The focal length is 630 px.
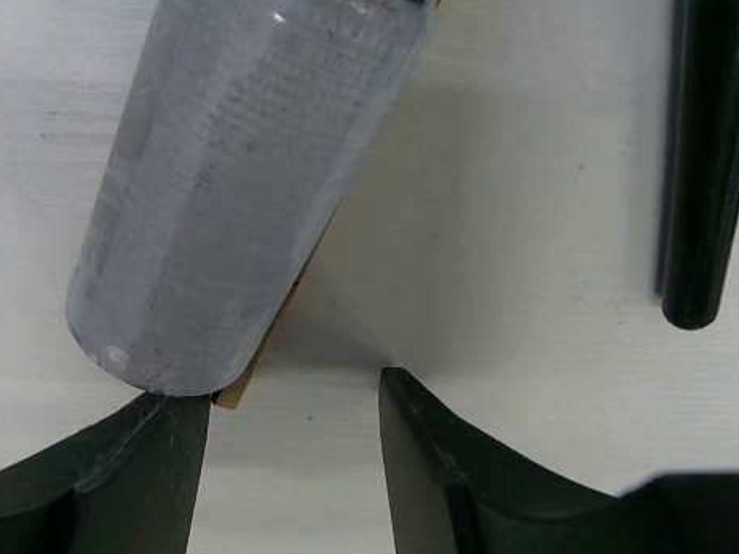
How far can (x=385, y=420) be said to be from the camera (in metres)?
0.140

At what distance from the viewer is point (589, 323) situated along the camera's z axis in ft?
0.472

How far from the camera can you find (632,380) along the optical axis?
15.6 cm

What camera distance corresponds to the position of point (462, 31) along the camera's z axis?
0.347ft

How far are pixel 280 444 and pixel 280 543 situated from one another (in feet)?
0.149

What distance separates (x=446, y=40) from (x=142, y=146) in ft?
0.175

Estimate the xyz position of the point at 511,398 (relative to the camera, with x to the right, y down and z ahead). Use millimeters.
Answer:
(35, 30, 156)

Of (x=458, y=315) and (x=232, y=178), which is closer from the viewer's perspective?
(x=232, y=178)

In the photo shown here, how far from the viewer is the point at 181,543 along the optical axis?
11.8 centimetres

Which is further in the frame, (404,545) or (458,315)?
(458,315)

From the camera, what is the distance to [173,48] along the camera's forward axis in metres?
0.076

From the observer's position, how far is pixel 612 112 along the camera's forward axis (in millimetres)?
116

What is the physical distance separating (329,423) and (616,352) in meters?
0.071

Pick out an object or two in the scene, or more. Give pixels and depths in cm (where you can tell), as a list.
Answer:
- thin wooden stick (232, 390)
- clear vial (252, 154)
- black brush handle (711, 123): 11.0 cm

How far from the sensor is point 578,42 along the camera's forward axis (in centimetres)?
10.9

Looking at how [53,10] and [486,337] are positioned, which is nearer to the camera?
[53,10]

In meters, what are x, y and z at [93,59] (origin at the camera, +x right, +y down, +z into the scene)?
(-0.046, -0.036, 0.102)
